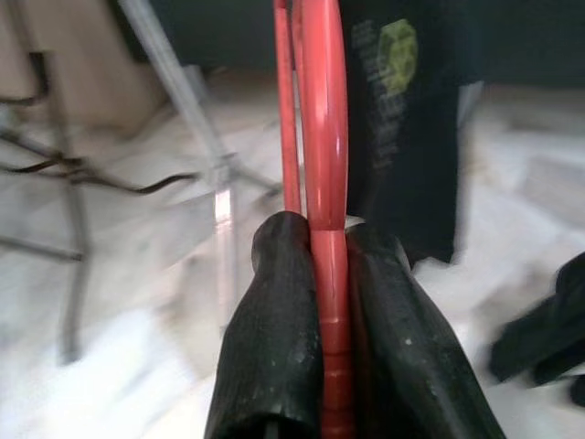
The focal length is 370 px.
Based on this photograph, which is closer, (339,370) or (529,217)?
(339,370)

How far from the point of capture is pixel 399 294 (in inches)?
2.55

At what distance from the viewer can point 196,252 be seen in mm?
989

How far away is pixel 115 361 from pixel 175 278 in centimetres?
22.7

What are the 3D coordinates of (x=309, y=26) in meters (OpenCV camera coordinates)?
(0.004, -0.043, 0.083)

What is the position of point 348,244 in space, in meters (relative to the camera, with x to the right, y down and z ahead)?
(0.012, 0.006, 0.083)

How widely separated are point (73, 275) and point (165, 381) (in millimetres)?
417

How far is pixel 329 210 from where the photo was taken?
3.33 inches

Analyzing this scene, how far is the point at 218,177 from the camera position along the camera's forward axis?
2.447 ft

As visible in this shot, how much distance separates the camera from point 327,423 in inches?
2.73

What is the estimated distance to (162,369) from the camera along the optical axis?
80.9 centimetres

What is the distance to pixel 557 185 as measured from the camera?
1.008 meters

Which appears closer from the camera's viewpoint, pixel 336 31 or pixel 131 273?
pixel 336 31

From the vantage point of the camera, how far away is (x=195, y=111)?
0.653 meters

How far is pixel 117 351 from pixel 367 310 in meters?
0.929

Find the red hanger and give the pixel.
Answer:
(323, 165)

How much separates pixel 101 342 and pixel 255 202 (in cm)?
52.8

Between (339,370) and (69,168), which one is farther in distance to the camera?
(69,168)
